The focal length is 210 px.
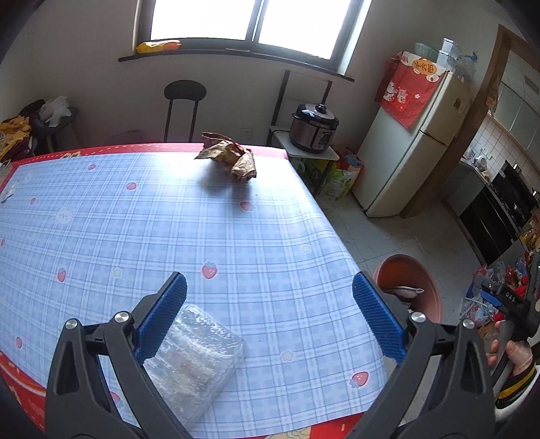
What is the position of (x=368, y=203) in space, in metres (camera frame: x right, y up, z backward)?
(0.826, 0.107, -1.610)

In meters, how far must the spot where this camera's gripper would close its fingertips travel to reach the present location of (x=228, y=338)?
0.173

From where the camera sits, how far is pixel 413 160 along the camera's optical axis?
120.2cm

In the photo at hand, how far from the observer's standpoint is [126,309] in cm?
23.7

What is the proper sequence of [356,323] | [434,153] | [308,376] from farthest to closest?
1. [434,153]
2. [356,323]
3. [308,376]

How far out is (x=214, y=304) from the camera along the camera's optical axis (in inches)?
11.18

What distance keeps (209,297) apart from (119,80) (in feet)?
4.342

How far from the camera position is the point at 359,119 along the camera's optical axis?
1.551 metres

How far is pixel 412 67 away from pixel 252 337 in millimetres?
1739

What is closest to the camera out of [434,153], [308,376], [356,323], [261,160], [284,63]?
[308,376]

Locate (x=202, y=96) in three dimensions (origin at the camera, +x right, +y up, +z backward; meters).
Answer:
(-0.358, 0.632, -0.928)

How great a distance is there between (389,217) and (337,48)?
156.6cm

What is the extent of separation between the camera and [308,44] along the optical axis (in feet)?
3.665

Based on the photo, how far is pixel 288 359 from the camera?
0.249 meters

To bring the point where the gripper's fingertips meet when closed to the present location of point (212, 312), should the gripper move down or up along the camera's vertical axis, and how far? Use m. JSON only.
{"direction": "down", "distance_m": 0.106}

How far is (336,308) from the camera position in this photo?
296 mm

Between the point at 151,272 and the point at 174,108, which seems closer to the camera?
the point at 151,272

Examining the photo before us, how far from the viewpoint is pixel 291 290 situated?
32.4 centimetres

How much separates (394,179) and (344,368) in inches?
57.08

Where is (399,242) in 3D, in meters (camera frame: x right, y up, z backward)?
(1.131, -0.226, -1.569)

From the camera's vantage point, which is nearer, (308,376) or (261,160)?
(308,376)

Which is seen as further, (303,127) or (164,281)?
(303,127)

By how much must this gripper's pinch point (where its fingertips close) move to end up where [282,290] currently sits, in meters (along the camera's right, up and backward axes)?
(0.020, -0.086, -0.192)

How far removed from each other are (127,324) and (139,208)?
1.220 ft

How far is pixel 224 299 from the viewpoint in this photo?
0.293 m

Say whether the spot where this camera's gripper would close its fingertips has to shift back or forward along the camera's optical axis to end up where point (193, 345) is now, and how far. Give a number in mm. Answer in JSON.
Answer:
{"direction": "forward", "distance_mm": 86}

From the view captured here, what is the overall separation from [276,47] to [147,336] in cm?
156.3
